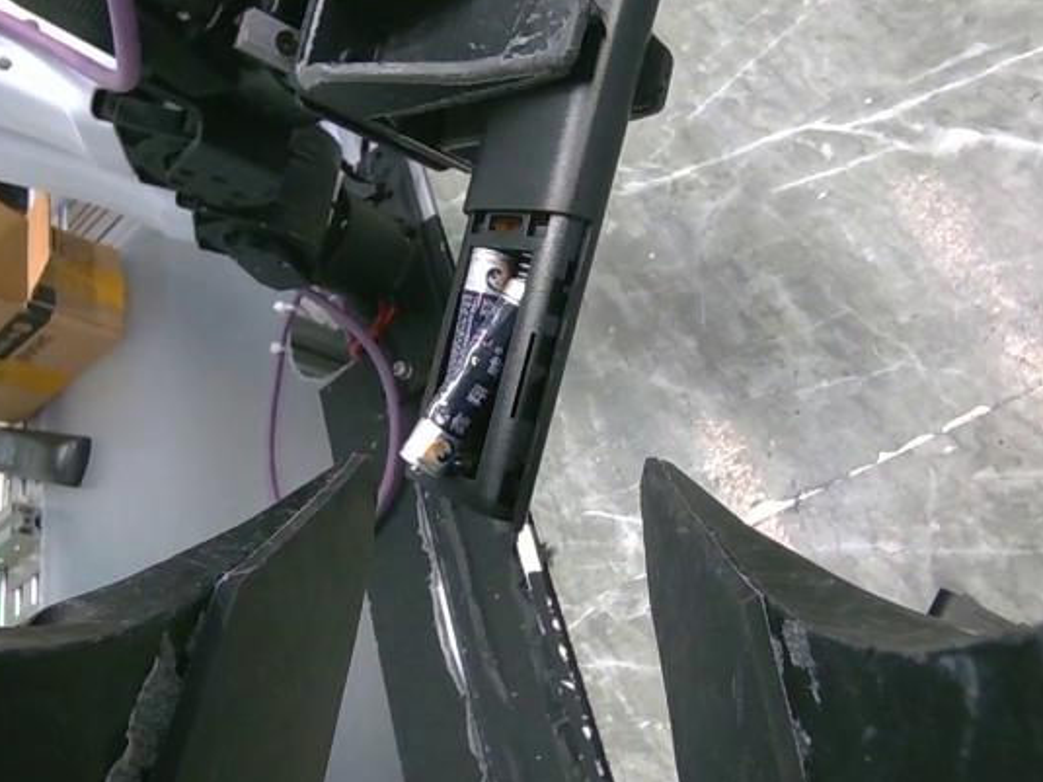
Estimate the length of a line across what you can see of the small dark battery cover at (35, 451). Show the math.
Physical size ≈ 4.3 cm
Opposite edges: (31, 478), (39, 431)
Size in the image = √((39 - 31)² + (478 - 431)²) = 48 px
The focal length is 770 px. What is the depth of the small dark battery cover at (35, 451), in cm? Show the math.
Depth = focal length × physical size / size in the image = 770 × 4.3 / 48 = 69.0 cm
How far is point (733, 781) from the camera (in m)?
0.08
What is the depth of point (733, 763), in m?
0.08
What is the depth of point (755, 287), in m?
0.37
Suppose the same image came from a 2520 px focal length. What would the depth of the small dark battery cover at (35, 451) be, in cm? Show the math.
Depth = focal length × physical size / size in the image = 2520 × 4.3 / 48 = 225.8 cm
